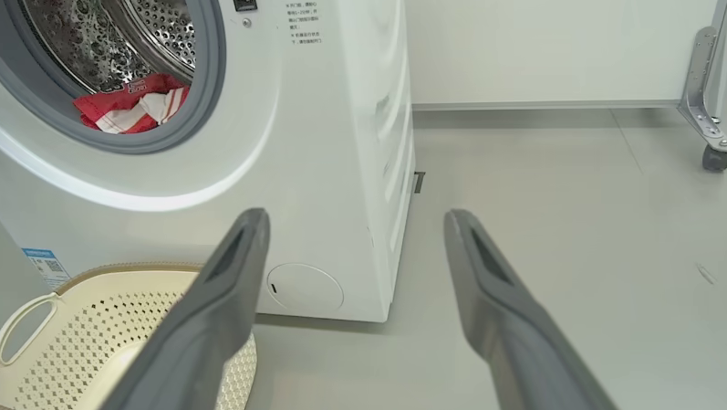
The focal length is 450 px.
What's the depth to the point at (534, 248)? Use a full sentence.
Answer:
The z-distance from the camera to the point at (534, 248) is 81.0 centimeters.
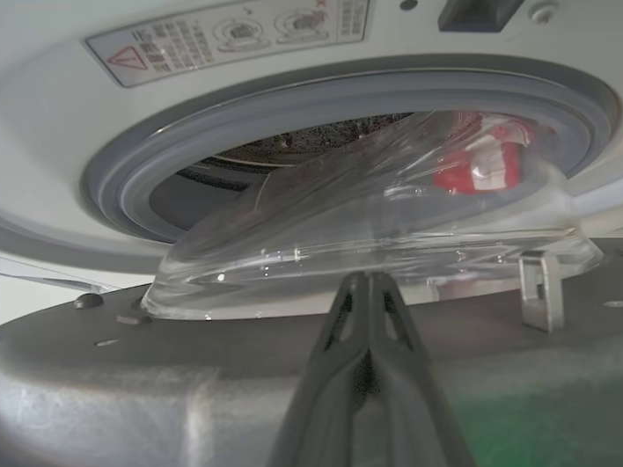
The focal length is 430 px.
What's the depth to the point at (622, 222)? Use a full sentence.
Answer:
The z-distance from the camera to the point at (622, 222) is 36.7 centimeters.
